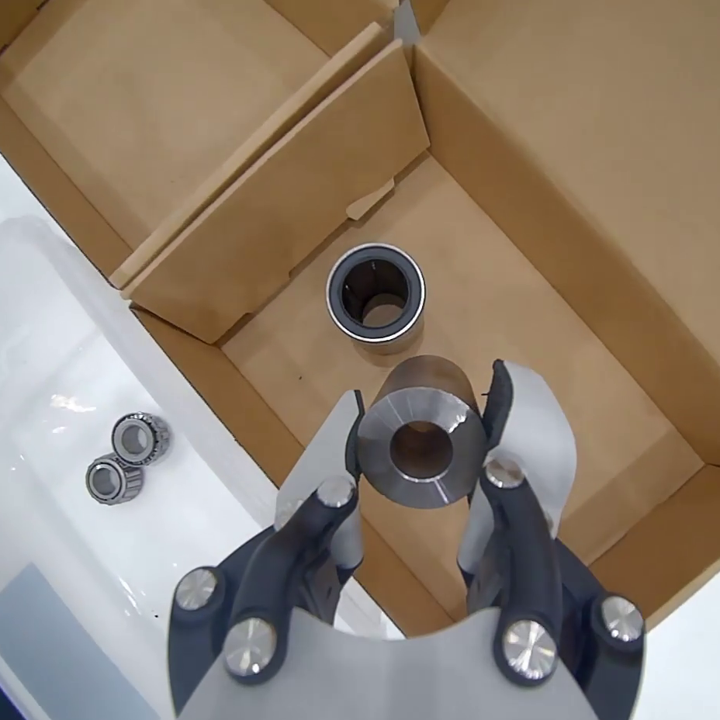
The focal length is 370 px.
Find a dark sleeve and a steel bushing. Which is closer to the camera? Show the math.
Dark sleeve: at (376, 293), depth ≈ 22.8 cm
Steel bushing: at (419, 444), depth ≈ 11.4 cm
Comparison: 11.4 < 22.8
Answer: steel bushing
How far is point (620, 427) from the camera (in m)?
0.243
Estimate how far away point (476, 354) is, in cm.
24.9
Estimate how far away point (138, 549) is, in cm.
27.0
